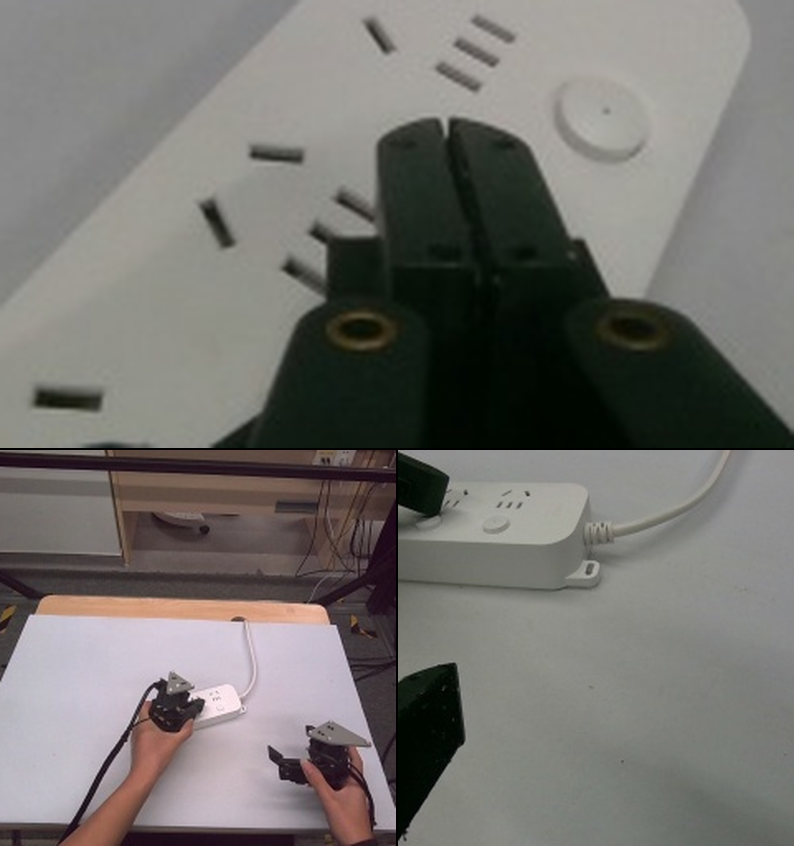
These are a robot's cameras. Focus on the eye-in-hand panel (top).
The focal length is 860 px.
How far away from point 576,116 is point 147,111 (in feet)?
0.251

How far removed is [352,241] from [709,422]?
0.149 ft

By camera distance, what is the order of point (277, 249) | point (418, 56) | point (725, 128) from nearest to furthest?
point (277, 249) → point (418, 56) → point (725, 128)

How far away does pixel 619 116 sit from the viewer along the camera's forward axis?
130mm

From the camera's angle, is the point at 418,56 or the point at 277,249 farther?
the point at 418,56

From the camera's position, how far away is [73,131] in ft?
0.485

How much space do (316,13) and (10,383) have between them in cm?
7.0

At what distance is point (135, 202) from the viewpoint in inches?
4.33

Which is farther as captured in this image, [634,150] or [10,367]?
[634,150]

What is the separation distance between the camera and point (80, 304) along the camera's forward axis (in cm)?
10.2

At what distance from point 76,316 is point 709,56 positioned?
106 mm

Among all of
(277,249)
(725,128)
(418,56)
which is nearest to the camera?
(277,249)

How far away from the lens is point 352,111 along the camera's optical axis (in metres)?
0.123

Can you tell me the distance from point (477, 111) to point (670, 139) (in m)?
0.030

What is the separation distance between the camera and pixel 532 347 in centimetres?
7.8

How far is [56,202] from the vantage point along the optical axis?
0.141 metres

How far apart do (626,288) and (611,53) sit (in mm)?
45

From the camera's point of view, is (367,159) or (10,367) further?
(367,159)

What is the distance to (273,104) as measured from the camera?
12.2 centimetres

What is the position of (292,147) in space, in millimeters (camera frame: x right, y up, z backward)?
(-15, 11, -119)

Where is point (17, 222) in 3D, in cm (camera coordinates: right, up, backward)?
(-6.2, 0.0, -13.8)

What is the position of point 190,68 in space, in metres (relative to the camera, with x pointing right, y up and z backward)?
(-0.039, 0.030, -0.159)

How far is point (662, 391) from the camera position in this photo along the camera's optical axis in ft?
0.213
